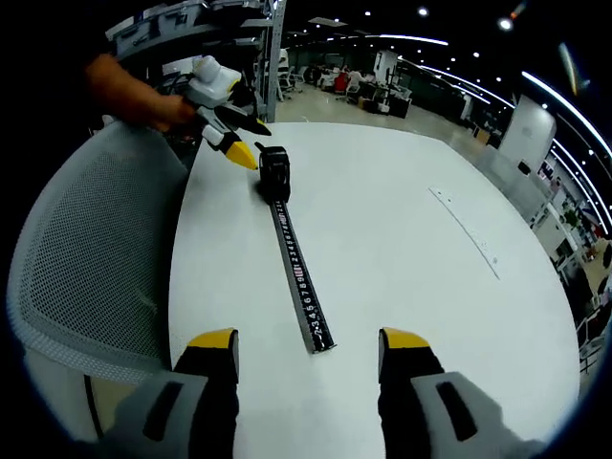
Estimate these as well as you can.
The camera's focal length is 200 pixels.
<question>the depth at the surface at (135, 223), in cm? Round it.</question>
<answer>20cm</answer>
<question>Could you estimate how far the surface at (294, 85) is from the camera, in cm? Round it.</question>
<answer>419cm</answer>
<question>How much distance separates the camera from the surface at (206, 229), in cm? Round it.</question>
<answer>29cm</answer>
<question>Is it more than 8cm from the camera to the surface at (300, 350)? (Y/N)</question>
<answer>Y</answer>
